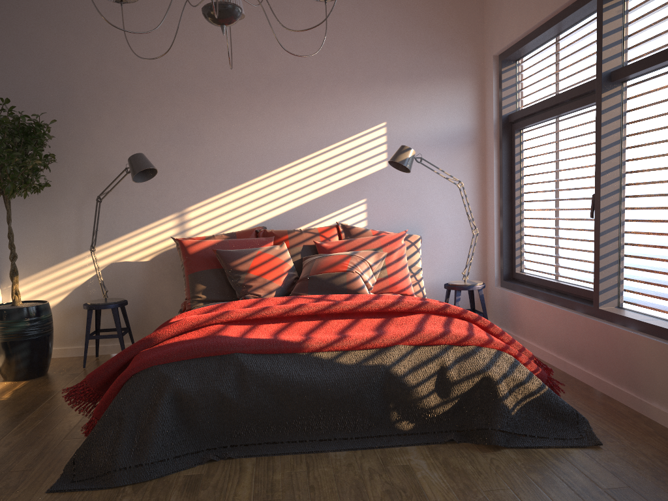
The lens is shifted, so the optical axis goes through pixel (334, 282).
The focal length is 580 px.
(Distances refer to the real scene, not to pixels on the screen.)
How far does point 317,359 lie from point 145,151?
2.85m

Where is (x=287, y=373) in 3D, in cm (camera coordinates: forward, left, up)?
(274, 22, -43)

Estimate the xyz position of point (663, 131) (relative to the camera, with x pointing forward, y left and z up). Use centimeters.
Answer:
(303, -173, 79)

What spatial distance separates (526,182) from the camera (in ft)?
15.4

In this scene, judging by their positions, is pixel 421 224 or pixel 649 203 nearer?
pixel 649 203

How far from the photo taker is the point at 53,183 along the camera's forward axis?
4729 mm

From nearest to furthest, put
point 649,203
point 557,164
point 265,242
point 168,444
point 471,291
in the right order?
point 168,444 < point 649,203 < point 557,164 < point 265,242 < point 471,291

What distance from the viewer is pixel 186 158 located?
4814 mm

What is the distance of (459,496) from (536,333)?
7.49 ft

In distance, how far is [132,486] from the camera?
2.47m

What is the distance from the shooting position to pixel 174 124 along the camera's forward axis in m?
4.77

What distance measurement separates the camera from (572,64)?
3888 millimetres

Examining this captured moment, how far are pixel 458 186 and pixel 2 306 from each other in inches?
141

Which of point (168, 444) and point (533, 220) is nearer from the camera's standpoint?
point (168, 444)

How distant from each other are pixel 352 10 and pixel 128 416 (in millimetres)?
3776

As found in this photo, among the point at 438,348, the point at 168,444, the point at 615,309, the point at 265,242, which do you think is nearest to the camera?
the point at 168,444

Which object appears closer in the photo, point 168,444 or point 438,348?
point 168,444

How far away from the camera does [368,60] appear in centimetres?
487

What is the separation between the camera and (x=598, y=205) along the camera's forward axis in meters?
3.45

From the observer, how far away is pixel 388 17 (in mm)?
4849

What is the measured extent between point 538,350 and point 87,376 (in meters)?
3.03

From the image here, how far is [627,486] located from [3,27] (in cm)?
522

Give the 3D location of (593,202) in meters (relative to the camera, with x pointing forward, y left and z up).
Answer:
(3.53, -1.59, 0.49)
